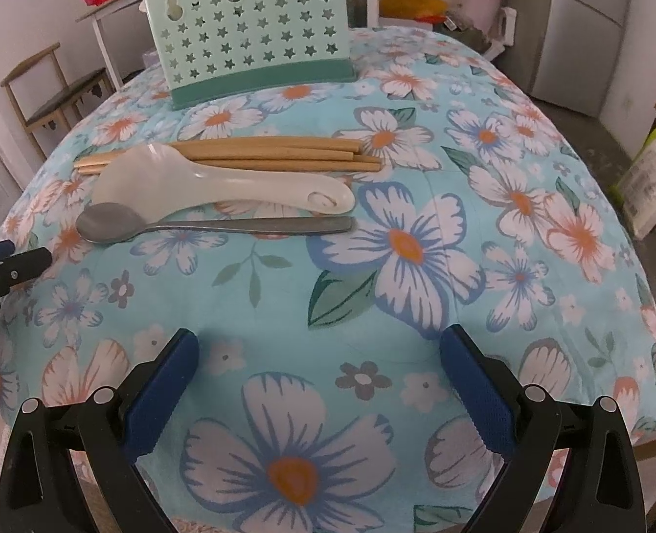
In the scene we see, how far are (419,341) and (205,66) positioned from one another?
27.6 cm

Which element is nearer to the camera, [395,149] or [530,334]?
[530,334]

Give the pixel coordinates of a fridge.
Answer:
(577, 11)

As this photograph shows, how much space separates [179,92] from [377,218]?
240mm

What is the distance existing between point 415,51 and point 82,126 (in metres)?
0.41

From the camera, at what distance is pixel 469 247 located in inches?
4.98

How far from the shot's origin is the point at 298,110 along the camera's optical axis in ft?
0.62

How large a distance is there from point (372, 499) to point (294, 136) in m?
0.18

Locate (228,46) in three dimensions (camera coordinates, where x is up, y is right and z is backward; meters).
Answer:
(0.191, -0.086, -0.200)

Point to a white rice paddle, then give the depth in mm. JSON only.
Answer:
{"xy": [220, 183], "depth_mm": 145}

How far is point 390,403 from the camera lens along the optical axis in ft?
0.29

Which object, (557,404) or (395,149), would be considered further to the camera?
(395,149)

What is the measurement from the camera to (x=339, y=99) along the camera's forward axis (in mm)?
196

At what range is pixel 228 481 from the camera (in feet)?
0.25

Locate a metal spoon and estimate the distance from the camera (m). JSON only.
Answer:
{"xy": [215, 225], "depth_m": 0.135}

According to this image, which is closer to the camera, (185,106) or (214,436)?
(214,436)

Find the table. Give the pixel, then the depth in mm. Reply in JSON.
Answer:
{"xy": [533, 246], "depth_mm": 129}

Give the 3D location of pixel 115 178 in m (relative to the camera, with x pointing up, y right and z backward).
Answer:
(0.055, -0.137, -0.152)

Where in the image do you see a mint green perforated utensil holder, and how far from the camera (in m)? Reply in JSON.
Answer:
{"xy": [249, 55], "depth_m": 0.208}

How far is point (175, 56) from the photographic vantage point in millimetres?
201

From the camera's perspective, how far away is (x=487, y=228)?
0.437 ft

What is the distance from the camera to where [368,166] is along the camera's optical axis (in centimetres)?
15.2
